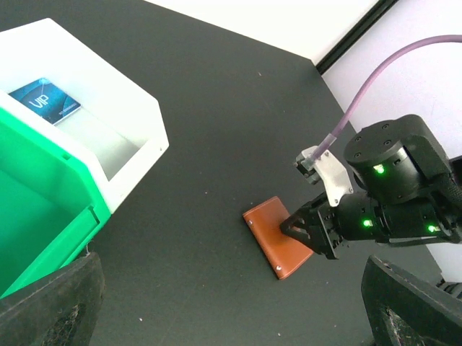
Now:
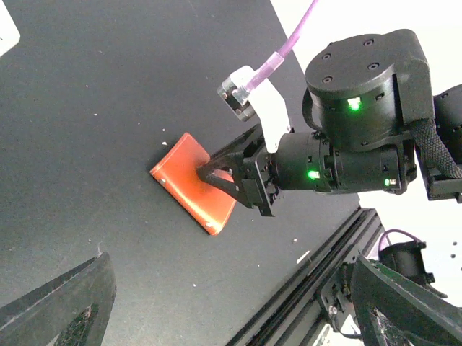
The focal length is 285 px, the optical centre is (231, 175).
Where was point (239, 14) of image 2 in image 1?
[304, 106]
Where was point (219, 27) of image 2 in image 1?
[288, 118]
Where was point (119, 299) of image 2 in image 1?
[222, 335]
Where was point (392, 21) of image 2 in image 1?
[448, 99]
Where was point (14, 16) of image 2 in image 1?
hidden
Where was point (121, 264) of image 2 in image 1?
[223, 307]
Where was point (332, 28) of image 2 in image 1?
[389, 108]
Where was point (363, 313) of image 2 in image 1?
on the gripper
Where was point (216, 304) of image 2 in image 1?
out of view
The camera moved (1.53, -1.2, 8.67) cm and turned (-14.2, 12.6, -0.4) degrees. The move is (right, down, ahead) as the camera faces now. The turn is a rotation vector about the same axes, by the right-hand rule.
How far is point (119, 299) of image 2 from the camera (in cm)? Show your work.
In image 1: (222, 335)
Lens distortion: small
With the camera's turn undone = (222, 335) rotated by (14.2, -12.6, 0.4) degrees = (161, 255)
Parallax in y = 255 - 299 = -44 px
Pixels from centre = 255 - 175 = 80 px
Depth = (focal length × move down - pixels from centre × move ahead) / parallax = (285 × (-1.2) - 80 × 8.67) / (-44) = (-342 - 693.6) / (-44) = -1035.6 / (-44) = 23.5 cm
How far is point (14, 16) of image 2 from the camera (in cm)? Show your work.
In image 1: hidden, so can't triangulate
Estimated depth ≈ 25.6 cm
